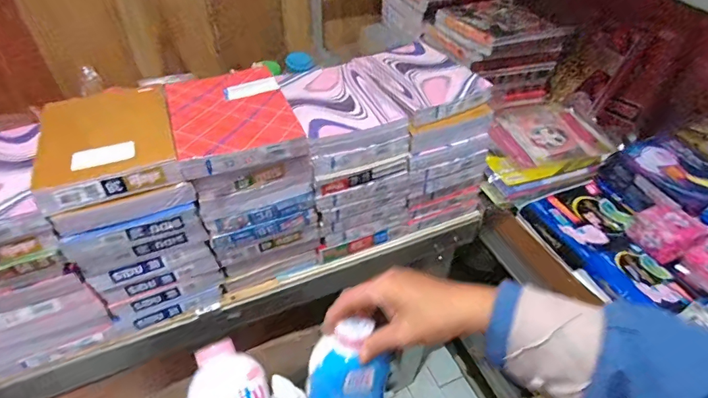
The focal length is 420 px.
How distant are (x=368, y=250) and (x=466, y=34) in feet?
1.588

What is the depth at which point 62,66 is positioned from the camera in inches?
38.93

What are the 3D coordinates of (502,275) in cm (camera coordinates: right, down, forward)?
(30.6, 15.7, 87.4)

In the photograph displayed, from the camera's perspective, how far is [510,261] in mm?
835

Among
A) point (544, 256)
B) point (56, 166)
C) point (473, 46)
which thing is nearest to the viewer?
point (56, 166)

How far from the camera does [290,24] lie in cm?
110.5

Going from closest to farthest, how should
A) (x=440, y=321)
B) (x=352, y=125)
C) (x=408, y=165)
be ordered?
(x=440, y=321) → (x=352, y=125) → (x=408, y=165)

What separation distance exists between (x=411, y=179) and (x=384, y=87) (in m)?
0.159

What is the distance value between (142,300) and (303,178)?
30.2cm

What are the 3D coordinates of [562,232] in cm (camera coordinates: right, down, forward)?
(35.9, 5.7, 72.9)

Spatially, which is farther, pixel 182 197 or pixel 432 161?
pixel 432 161

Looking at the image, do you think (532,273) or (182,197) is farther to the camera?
(532,273)

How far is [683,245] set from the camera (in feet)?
2.122

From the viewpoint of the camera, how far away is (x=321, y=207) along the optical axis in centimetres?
66.1

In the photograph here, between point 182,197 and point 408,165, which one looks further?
point 408,165

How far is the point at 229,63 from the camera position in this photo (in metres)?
1.121

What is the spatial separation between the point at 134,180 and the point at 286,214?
0.213 metres

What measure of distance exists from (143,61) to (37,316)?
26.57 inches

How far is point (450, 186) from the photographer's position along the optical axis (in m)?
0.763

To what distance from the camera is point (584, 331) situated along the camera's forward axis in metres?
0.322

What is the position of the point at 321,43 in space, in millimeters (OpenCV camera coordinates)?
(-88, -417, 1130)

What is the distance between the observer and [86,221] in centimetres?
50.9

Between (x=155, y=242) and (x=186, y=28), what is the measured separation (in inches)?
27.06
